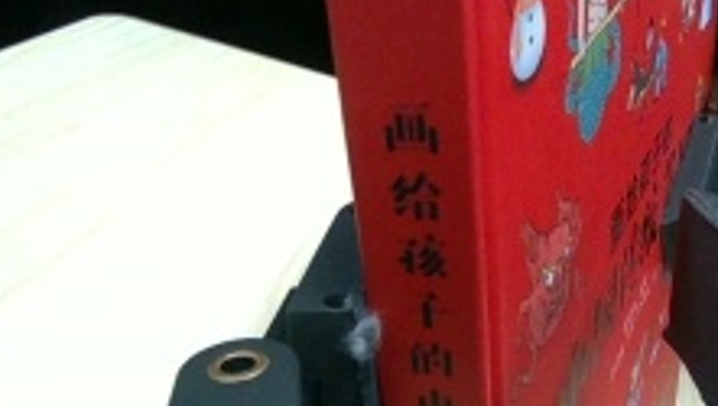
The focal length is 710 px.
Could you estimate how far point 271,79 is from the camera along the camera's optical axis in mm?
591

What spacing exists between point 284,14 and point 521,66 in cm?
155.7

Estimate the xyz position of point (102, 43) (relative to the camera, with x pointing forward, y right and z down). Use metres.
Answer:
(0.610, -0.202, -0.128)

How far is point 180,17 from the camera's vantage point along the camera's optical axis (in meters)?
1.702

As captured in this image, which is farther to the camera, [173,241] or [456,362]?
[173,241]

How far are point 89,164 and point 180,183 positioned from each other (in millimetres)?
57

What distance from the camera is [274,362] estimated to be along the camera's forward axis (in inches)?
2.91

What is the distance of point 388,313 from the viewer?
72mm

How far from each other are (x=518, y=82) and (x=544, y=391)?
0.132ft

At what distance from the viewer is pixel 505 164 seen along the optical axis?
2.56 inches

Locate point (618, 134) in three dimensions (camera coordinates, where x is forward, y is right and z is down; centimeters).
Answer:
(10.5, 4.0, -1.1)

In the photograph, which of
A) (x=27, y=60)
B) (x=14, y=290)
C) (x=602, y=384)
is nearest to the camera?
(x=602, y=384)

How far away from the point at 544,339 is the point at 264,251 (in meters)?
0.337

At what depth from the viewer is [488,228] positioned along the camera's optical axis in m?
0.064

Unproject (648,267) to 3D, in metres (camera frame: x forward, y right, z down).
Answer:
(0.163, 0.070, 0.016)

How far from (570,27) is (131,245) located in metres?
0.363

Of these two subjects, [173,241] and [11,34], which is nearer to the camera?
[173,241]

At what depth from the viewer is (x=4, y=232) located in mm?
405

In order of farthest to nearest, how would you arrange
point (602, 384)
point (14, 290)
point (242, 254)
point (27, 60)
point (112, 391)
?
1. point (27, 60)
2. point (242, 254)
3. point (14, 290)
4. point (112, 391)
5. point (602, 384)

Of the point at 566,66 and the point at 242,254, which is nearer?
the point at 566,66

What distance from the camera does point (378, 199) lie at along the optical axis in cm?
6.7

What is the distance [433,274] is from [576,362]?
41mm

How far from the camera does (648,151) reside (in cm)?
14.2
